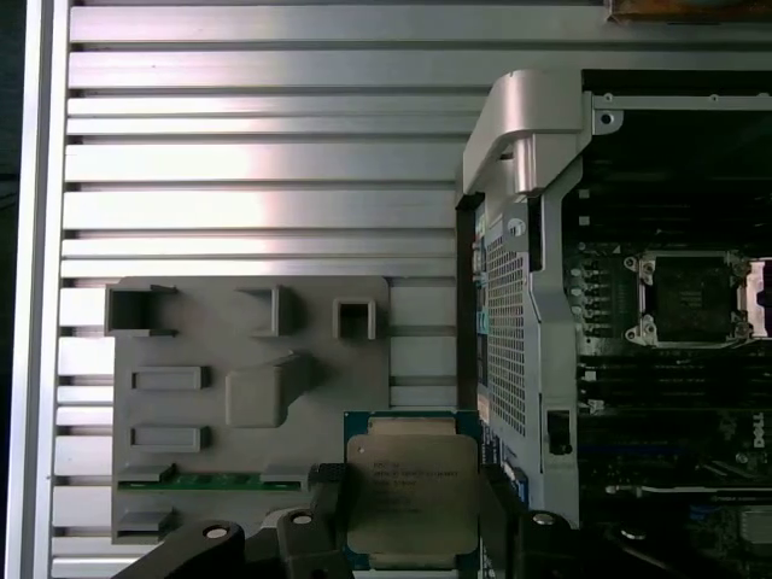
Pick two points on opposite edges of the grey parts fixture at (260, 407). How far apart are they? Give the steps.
True span: about 21.7 cm
Edges: (114, 411), (388, 405)
Apparent span = sqrt((388 - 114)^2 + (411 - 405)^2) = 274 px
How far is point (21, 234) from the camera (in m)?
0.390
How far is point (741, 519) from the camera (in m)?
0.354
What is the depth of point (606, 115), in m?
0.224
